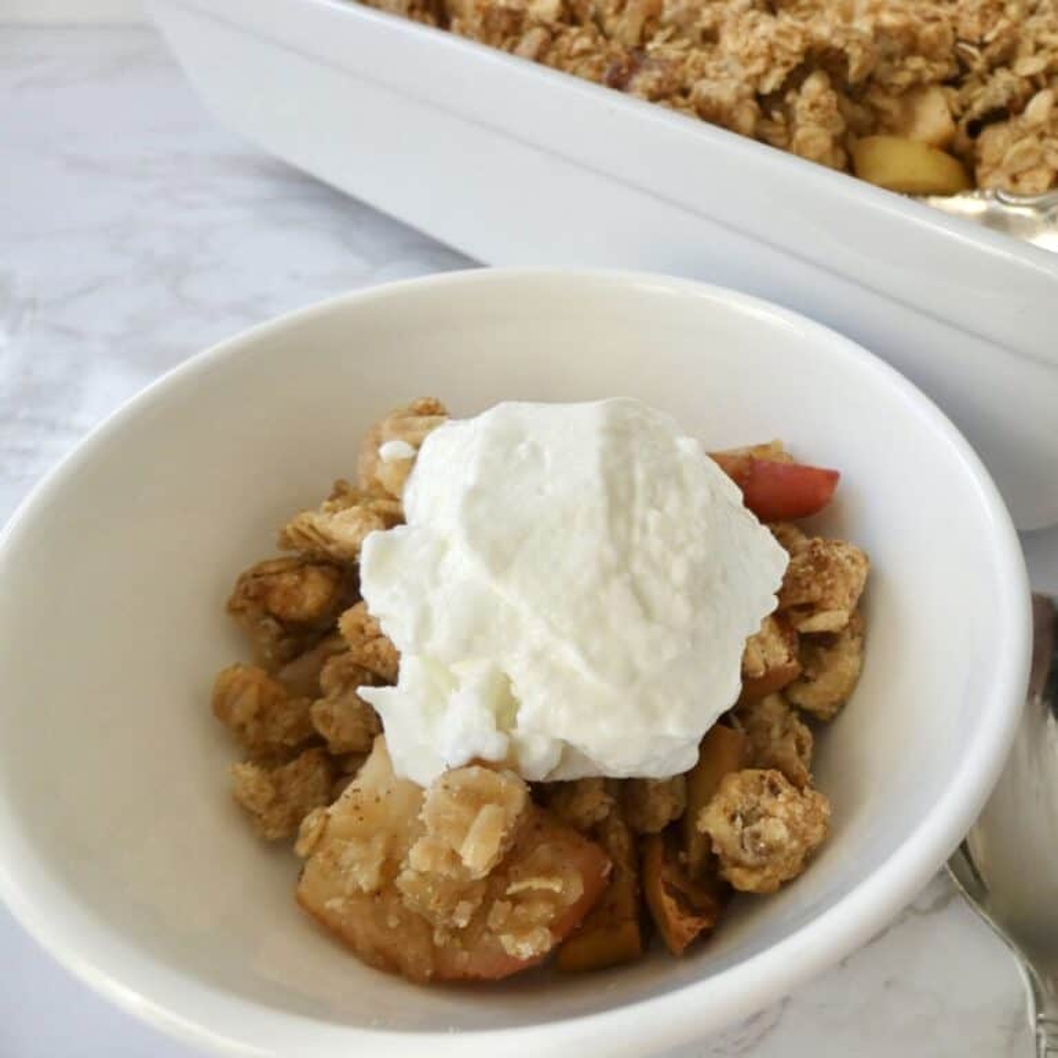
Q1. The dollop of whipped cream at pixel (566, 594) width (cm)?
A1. ~5.9 centimetres

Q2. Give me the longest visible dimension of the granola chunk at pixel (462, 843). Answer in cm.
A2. ~2.1 centimetres

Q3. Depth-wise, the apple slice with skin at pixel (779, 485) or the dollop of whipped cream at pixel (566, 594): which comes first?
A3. The dollop of whipped cream

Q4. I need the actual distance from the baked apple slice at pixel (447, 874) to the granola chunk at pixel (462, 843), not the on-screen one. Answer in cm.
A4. ~0.4 centimetres

